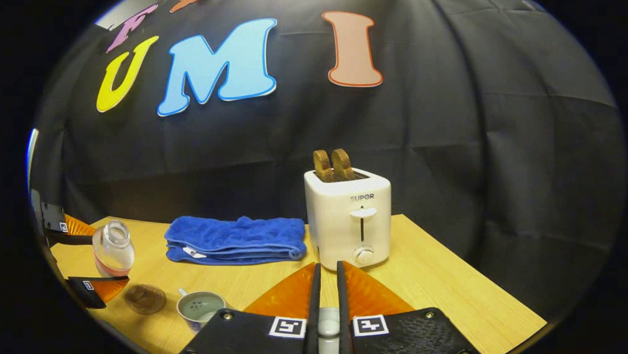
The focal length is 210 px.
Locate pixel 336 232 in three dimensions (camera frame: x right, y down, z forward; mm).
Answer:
(33, 91, 278)

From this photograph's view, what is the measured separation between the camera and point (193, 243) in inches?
13.75

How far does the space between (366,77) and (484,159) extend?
39.9cm

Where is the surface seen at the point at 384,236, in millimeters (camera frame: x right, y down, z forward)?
(110, 106, 289)

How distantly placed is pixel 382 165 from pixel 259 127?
33.8cm

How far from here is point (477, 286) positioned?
6.74 inches

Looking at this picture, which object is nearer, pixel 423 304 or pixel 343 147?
pixel 423 304

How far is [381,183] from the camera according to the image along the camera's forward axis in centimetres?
27.9

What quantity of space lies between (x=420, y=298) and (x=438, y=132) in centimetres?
46.0

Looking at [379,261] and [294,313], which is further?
[379,261]

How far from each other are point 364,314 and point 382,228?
0.228 metres

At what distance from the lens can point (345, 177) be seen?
35.1 centimetres

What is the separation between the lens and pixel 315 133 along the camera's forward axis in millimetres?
485

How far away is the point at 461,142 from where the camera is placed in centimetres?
41.8

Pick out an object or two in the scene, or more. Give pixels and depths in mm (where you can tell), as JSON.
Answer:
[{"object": "toaster", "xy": [349, 220], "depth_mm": 273}, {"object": "round brown coaster", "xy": [144, 298]}, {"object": "teapot lid", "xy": [328, 327]}, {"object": "folded blue towel", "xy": [234, 240], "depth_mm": 371}]

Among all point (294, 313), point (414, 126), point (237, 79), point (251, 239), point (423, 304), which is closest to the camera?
point (294, 313)

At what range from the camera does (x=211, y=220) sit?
0.471 meters

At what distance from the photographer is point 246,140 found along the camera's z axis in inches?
18.33
